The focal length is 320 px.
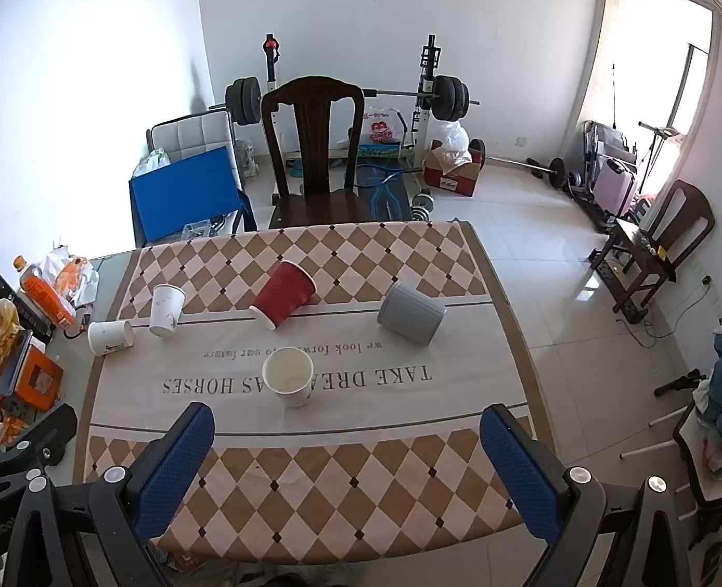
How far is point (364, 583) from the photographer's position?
75.9 cm

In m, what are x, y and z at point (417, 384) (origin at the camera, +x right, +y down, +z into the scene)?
(0.099, 0.156, 0.532)

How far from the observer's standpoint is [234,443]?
0.450 metres

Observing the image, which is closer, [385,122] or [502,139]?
[385,122]

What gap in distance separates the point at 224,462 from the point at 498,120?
2.912 metres

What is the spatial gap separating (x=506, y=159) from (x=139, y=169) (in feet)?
9.368

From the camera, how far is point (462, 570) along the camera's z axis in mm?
786

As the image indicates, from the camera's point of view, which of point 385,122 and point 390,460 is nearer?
point 390,460

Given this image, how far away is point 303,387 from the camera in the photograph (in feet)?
1.418

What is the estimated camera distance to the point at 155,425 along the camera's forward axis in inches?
17.71

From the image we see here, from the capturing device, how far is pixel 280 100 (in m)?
1.124

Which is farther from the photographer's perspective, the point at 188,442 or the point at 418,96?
the point at 418,96

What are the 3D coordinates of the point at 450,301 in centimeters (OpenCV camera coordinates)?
(18.7, 1.4, 65.0)

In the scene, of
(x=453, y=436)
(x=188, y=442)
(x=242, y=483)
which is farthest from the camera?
(x=453, y=436)

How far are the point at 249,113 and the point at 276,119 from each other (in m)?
0.430

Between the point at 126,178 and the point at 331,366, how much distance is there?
3.896ft

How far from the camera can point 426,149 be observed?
2241 millimetres

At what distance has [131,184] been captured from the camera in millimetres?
1037

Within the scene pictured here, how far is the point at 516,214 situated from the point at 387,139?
1073 mm

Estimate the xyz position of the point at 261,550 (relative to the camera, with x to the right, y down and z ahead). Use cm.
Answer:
(-14.3, 37.7, 34.2)

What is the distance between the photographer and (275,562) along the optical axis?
13.17 inches

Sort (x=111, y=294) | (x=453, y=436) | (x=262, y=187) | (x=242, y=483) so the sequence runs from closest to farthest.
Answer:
(x=242, y=483), (x=453, y=436), (x=111, y=294), (x=262, y=187)

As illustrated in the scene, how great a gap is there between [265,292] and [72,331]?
54.9 cm
